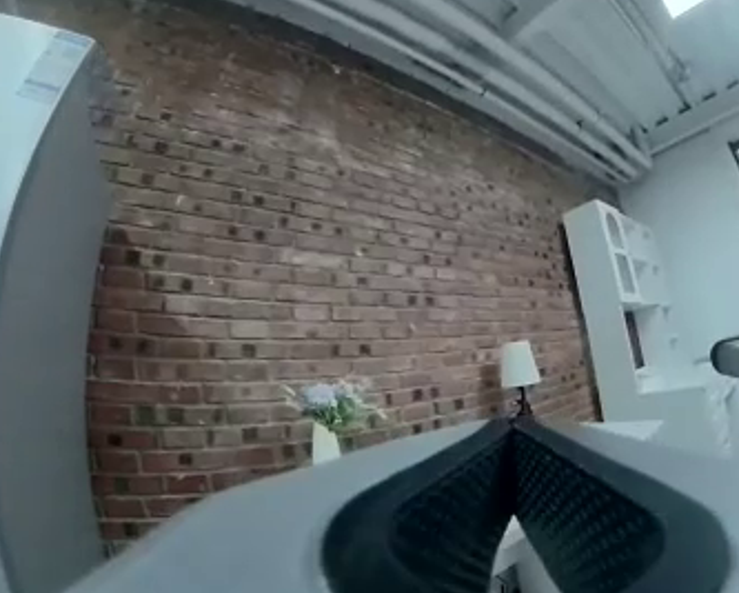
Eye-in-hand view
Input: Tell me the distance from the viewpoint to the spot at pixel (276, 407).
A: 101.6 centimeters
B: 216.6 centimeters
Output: A
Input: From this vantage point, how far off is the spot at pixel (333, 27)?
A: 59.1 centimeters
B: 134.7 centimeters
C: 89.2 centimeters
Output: B
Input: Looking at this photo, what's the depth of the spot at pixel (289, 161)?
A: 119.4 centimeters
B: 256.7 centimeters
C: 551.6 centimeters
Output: A
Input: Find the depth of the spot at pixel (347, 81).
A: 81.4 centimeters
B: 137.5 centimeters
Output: B
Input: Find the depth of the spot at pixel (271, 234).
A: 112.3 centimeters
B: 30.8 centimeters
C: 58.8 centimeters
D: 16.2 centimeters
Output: A
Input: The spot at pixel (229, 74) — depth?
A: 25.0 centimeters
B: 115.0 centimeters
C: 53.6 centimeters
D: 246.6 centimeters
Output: B
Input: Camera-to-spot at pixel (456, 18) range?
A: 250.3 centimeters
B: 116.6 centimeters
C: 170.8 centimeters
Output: B
